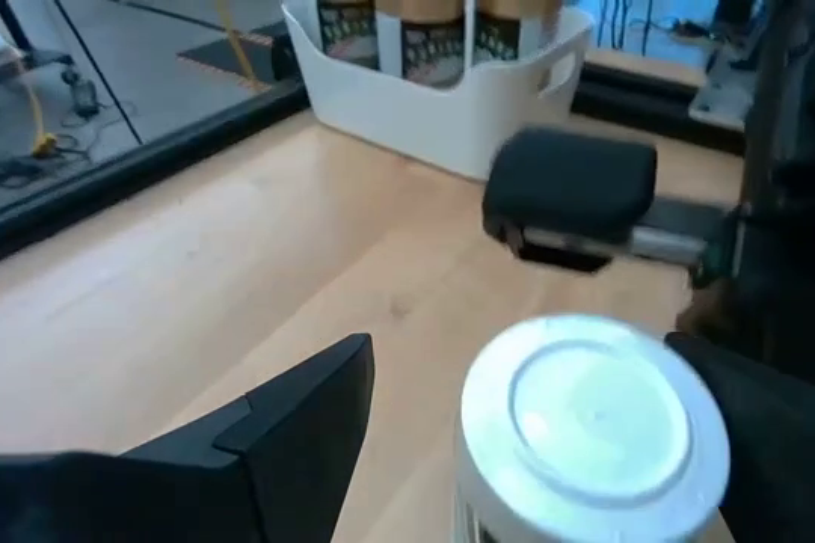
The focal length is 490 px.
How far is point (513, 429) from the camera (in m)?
0.071
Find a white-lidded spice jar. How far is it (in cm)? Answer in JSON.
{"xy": [423, 50], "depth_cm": 30.7}
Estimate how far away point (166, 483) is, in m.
0.046
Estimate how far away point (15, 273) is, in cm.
25.1
